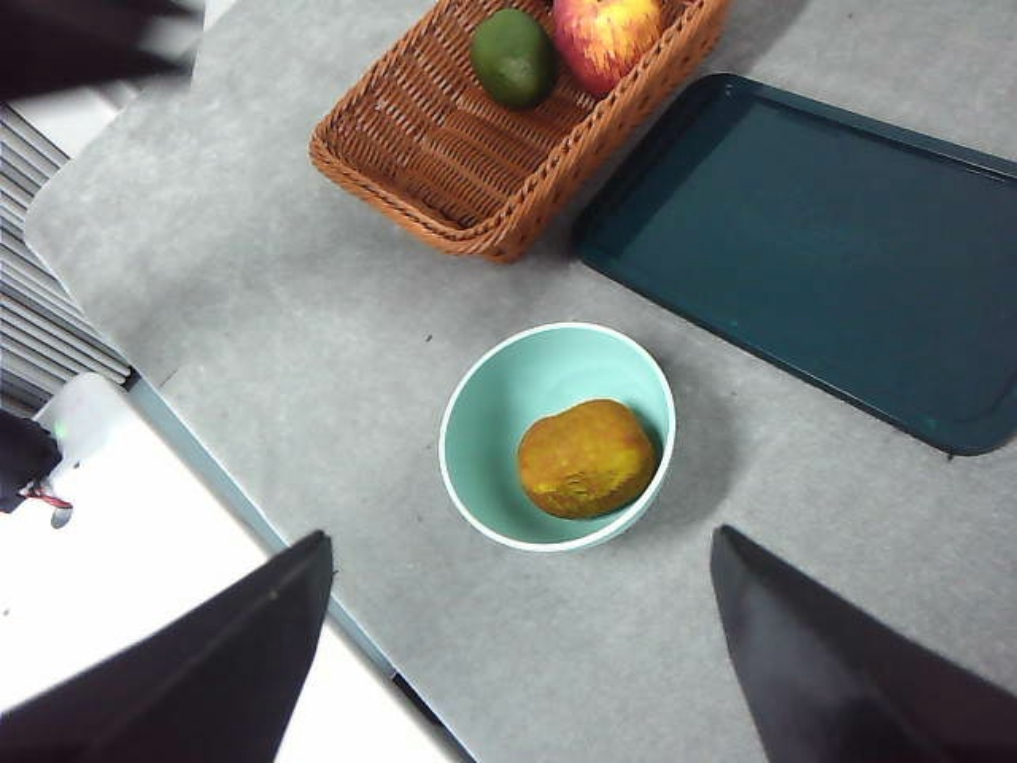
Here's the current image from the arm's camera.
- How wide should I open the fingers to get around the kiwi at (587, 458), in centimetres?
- Around 6.8 cm.
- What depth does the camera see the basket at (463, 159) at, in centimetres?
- Around 51.9 cm.
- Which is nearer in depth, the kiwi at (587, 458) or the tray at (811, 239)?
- The kiwi.
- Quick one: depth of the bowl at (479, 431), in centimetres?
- Around 38.9 cm.
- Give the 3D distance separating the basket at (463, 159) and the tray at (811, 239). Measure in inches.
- Around 9.7 in.
